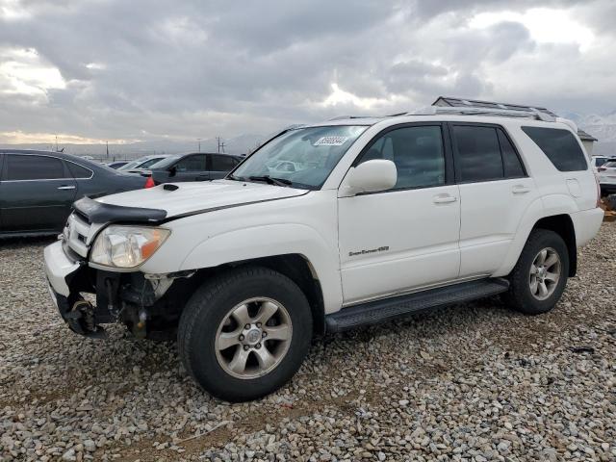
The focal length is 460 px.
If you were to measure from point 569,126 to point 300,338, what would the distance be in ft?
11.6

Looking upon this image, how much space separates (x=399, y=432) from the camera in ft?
8.31

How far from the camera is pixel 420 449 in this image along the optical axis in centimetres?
240

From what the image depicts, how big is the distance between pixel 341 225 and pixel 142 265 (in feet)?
4.03

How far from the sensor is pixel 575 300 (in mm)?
4762

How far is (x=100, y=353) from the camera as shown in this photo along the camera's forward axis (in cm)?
341

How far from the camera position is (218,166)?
11023 mm

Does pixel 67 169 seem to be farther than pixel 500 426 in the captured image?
Yes

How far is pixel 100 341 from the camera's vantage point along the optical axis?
360 cm

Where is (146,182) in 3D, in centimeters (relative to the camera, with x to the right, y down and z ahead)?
(-255, -77, 731)

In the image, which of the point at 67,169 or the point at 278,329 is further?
the point at 67,169

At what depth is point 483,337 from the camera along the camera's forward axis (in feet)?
12.5

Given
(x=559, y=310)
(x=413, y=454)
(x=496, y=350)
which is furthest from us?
(x=559, y=310)

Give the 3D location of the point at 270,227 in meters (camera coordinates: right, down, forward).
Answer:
(-0.22, -0.02, 2.73)

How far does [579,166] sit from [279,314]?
3.42 m

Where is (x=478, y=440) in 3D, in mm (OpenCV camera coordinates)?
(911, 1116, 2465)

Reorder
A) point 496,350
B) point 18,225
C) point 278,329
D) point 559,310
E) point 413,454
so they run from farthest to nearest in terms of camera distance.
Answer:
point 18,225, point 559,310, point 496,350, point 278,329, point 413,454

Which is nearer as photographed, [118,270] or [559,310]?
[118,270]

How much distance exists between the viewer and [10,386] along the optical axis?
297 cm

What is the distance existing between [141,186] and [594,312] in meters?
6.26

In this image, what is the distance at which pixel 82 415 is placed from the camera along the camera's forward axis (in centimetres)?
267

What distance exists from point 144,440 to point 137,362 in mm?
902

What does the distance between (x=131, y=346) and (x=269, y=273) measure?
1482 millimetres
